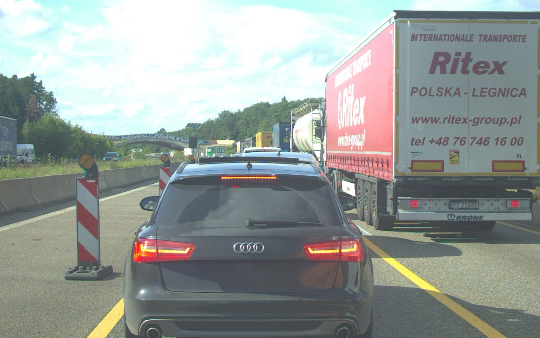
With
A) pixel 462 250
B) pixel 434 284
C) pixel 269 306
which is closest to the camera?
pixel 269 306

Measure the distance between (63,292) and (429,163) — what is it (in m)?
7.74

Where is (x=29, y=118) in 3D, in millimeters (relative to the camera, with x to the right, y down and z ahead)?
(-17873, -3503, 72077)

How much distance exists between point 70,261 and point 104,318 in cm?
476

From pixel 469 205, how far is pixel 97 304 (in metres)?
8.78

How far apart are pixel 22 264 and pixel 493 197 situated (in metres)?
9.23

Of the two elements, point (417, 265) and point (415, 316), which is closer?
point (415, 316)

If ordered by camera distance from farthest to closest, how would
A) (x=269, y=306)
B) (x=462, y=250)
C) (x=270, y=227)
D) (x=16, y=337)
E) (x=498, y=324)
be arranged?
(x=462, y=250), (x=498, y=324), (x=16, y=337), (x=270, y=227), (x=269, y=306)

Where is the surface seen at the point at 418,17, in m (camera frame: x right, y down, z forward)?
(2.53, -2.48, 16.25)

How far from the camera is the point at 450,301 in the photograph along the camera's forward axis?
9977 mm

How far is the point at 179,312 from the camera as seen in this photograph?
6.41 m

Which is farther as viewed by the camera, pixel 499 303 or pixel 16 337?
pixel 499 303

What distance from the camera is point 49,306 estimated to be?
378 inches

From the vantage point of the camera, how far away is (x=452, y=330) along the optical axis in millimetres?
8504

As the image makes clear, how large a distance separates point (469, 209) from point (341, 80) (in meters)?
11.9

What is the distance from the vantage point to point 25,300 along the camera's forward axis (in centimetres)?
1001

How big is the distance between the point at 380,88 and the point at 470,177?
129 inches

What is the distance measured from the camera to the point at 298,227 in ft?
22.7

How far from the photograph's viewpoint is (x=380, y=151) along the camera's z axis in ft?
62.3

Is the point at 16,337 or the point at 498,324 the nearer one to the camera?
the point at 16,337

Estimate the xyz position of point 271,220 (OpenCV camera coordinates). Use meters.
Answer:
(0.02, 0.37, 6.52)

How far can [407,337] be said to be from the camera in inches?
317

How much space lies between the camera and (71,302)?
990cm
